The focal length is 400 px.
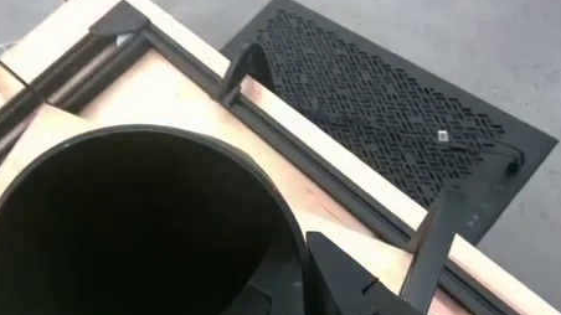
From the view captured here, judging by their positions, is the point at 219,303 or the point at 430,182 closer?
the point at 219,303

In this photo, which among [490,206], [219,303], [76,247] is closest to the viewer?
[76,247]

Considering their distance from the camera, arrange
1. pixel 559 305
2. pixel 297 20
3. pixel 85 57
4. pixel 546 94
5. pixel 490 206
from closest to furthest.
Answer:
pixel 85 57 → pixel 490 206 → pixel 297 20 → pixel 559 305 → pixel 546 94

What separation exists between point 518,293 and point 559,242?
0.965 meters

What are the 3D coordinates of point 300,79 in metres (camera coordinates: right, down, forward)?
(0.037, -0.147, 0.782)

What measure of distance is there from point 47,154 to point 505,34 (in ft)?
5.309

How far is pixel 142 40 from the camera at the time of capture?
0.490m

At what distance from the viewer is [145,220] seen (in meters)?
0.137

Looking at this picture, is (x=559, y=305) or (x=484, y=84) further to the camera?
(x=484, y=84)

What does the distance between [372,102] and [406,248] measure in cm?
44.4

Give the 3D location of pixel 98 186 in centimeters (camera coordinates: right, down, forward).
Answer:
(-5.3, 0.8, 11.3)

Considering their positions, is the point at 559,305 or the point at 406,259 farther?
the point at 559,305

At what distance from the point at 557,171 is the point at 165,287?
4.356 feet

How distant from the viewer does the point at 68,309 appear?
0.111 m

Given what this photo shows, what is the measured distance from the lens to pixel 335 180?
0.374 m

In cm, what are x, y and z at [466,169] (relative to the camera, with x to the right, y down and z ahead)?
(28.9, 1.9, 65.0)

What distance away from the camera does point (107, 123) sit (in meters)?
0.461

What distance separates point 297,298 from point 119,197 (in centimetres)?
7.9

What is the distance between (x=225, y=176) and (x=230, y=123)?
31.0 cm

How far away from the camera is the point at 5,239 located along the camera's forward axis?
9.0cm

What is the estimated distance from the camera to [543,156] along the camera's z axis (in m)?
0.635

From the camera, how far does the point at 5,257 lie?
0.091 meters

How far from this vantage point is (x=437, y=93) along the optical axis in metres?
0.717
